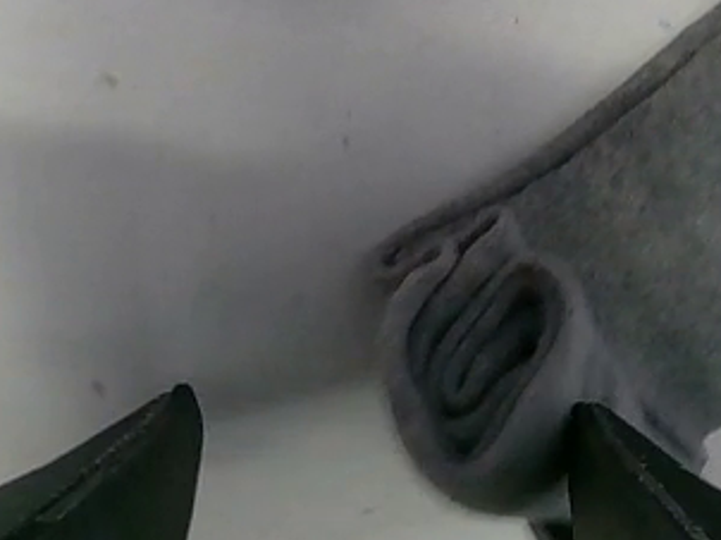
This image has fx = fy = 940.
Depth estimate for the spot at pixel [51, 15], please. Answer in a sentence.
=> The z-distance from the camera to the spot at pixel [51, 15] is 120 millimetres.
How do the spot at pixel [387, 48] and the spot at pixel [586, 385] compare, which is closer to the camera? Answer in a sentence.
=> From the camera's viewpoint, the closer of the spot at pixel [387, 48] and the spot at pixel [586, 385] is the spot at pixel [387, 48].
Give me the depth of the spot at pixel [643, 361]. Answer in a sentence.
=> The depth of the spot at pixel [643, 361] is 177 millimetres.
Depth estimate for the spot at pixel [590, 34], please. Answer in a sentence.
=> The distance between the lens and the spot at pixel [590, 34] is 143 millimetres.
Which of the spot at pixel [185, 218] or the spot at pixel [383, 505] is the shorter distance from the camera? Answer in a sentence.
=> The nearer to the camera, of the spot at pixel [185, 218] and the spot at pixel [383, 505], is the spot at pixel [185, 218].
